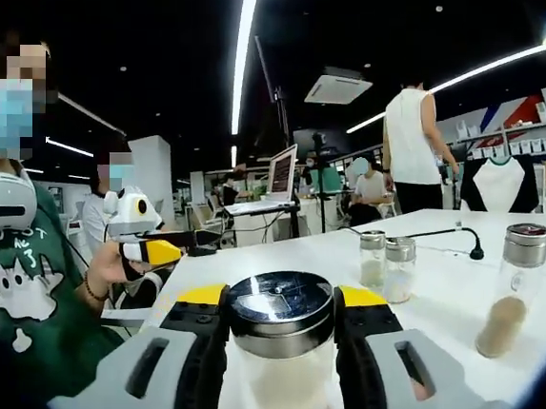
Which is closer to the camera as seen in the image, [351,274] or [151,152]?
[351,274]

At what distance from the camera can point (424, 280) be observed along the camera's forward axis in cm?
25.2

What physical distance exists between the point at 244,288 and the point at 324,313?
4.4cm

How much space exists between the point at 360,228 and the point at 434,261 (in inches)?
16.70

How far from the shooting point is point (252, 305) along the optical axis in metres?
0.085

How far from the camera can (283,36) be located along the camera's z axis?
1.716m

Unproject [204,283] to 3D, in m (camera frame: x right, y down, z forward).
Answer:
(-0.140, 0.162, 0.370)

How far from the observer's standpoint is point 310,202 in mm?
2279

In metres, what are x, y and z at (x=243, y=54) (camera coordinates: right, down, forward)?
(-0.347, -1.642, 1.751)

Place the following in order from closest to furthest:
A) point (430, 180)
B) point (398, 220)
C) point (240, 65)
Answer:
point (398, 220)
point (430, 180)
point (240, 65)

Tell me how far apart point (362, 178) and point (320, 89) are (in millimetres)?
1622

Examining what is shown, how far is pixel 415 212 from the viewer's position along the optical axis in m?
0.853

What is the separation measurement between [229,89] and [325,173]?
2187mm

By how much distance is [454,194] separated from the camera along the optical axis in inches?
108.02

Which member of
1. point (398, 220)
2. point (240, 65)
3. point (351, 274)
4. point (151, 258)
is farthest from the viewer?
point (240, 65)

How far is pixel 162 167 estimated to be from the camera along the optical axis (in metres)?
3.914

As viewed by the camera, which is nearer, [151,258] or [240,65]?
[151,258]

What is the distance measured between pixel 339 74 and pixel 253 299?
311.7 cm

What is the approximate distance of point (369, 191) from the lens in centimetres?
218.8

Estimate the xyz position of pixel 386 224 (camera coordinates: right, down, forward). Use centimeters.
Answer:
(45.3, 8.6, 71.5)

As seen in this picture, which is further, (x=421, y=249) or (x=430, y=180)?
(x=430, y=180)

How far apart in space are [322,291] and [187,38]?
8.343 ft

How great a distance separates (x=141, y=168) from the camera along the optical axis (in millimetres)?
3455
